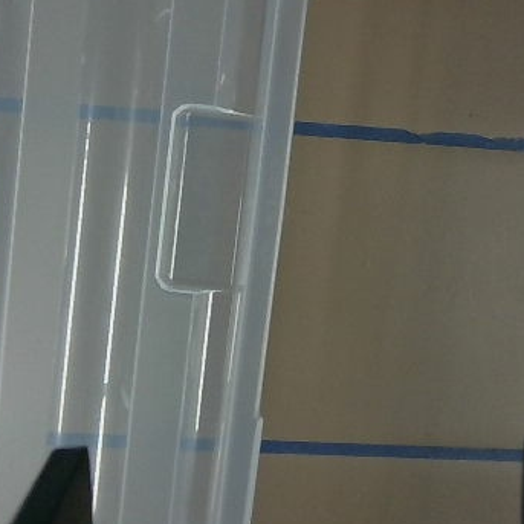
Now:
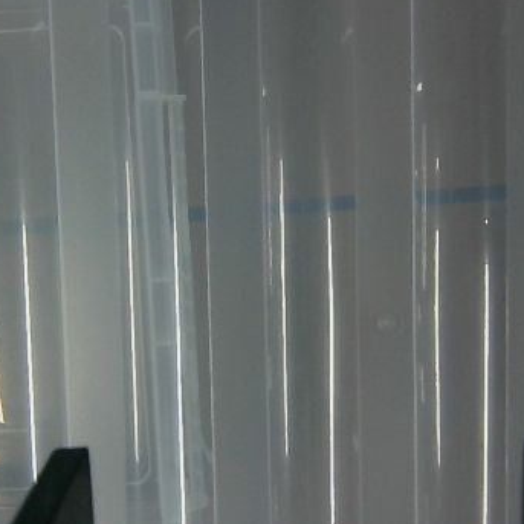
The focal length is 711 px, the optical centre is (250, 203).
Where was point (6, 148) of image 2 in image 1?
out of view
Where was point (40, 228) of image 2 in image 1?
out of view
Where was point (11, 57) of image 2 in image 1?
out of view
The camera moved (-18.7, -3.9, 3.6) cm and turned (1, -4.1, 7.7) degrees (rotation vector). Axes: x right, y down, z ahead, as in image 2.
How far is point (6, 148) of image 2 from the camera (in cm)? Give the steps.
Same point in image 1: out of view, so can't triangulate
Estimated depth ≈ 46.5 cm
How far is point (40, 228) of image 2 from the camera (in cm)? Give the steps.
Same point in image 1: out of view, so can't triangulate
Estimated depth ≈ 47.0 cm
